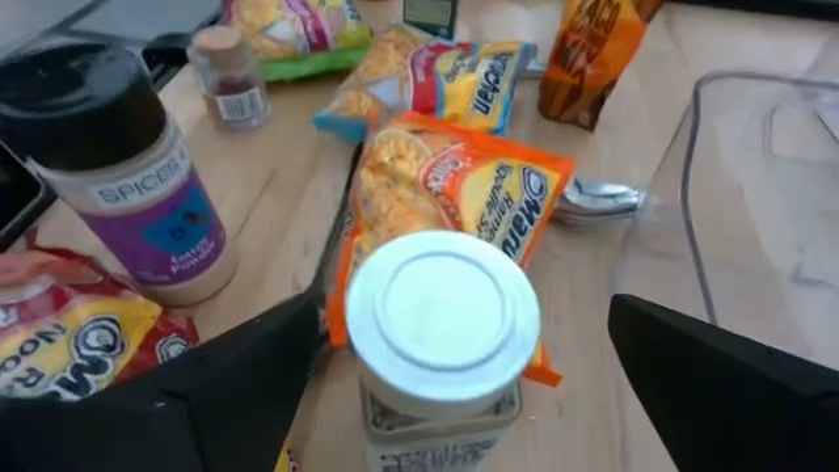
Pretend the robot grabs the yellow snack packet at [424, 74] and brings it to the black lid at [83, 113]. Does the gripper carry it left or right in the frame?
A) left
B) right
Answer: A)
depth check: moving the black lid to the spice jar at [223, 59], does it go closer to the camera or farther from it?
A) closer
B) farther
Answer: B)
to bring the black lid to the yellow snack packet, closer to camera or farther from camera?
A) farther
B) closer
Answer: A)
